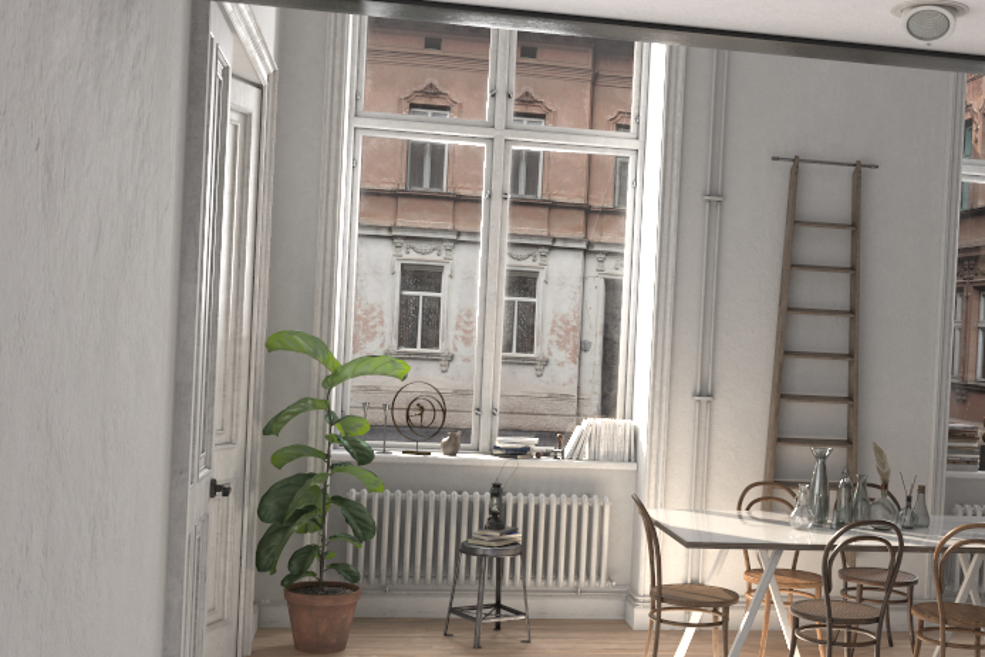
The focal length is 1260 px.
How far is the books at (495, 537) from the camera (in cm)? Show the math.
Edges: (471, 536), (521, 538)
Real span ~ 27.6 cm
Span in the image = sqrt((521 - 471)**2 + (538 - 536)**2) = 50 px
Depth = focal length * real span / span in the image = 1260 * 27.6 / 50 = 695.5 cm
